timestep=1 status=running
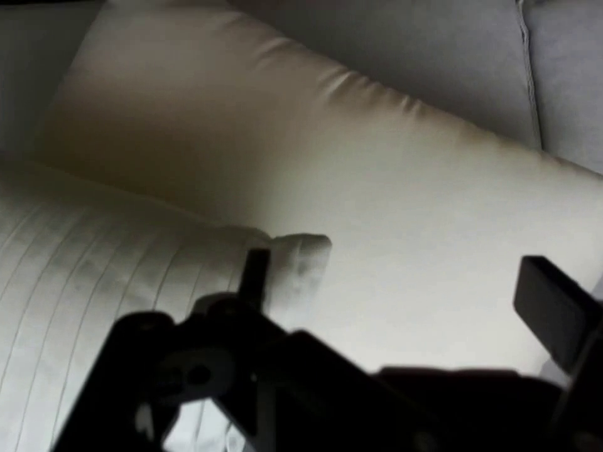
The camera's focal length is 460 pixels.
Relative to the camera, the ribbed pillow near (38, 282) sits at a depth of 17.9cm.
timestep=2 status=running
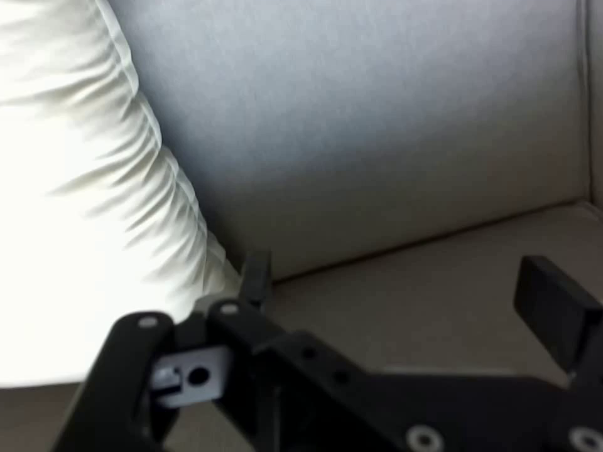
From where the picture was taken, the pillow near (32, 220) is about 28.4cm away.
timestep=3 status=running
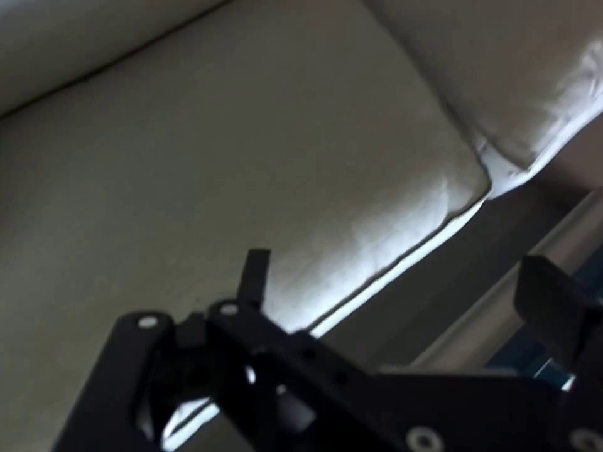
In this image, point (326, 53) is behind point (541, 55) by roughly 10.6cm.
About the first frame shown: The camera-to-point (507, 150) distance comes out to 31.4cm.
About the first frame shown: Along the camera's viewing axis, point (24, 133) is 42.5cm out.
